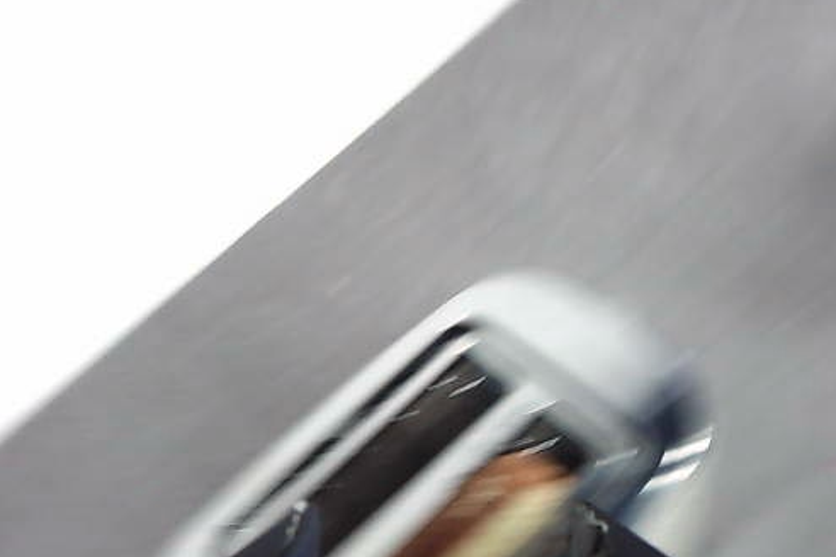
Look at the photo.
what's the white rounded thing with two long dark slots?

looks like a toaster

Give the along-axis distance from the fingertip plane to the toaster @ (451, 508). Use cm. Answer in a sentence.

Counting only the direction the gripper points, the toaster @ (451, 508) is ahead of the jaw tips by 12.5 cm.

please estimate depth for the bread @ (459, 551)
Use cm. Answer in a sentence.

The bread @ (459, 551) appears at a camera distance of 26.9 cm.

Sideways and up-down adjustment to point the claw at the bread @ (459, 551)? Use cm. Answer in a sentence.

For a straight-on approach to the bread @ (459, 551), shift the end effector 0.5 cm right and 8.1 cm down.

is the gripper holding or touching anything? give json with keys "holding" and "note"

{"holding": "unclear", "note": "there are dark tips at the bottom edge, but it's too blurry and cut off to tell if they're gripping anything"}

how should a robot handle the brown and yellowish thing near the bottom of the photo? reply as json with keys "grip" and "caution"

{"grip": "pinch it lightly by its flat sides and lift it straight out", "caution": "it may be soft or crumbly, and the metal around it could be hot"}

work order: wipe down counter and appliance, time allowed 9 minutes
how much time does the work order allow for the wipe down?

9 minutes

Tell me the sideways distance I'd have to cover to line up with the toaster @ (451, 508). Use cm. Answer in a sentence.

Seen from the wrist camera, the toaster @ (451, 508) is offset from the fingertips by 0.2 cm right.

